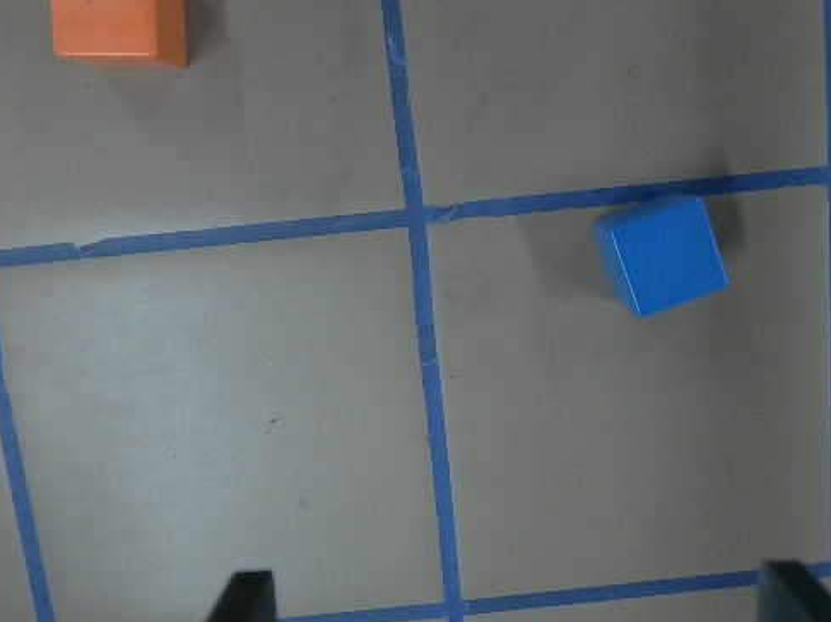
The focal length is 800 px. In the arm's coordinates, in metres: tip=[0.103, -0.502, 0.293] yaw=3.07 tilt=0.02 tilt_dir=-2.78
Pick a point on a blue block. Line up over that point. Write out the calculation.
Blue block: pixel (660, 253)
Spot straight below the gripper: (464, 346)
Gap right in the picture: about 0.097 m
Gap up in the picture: about 0.053 m
Picture right, in the arm's axes = (cos(yaw), sin(yaw)) = (cos(3.07), sin(3.07)) = (-0.997, 0.072)
Picture up, in the arm's axes = (-sin(yaw), cos(yaw)) = (-0.072, -0.997)
Move = gap right * picture right + gap up * picture up = 0.097 * (-0.997, 0.072) + 0.053 * (-0.072, -0.997) = (-0.101, -0.046) m
Goal = tip + move = (0.103, -0.502) + (-0.101, -0.046) = (0.002, -0.548) m
Length of the move = sqrt((-0.101)^2 + (-0.046)^2) = 0.111 m
Lined up before moving (within 0.02 m)? 0.111 >= 0.02, so no
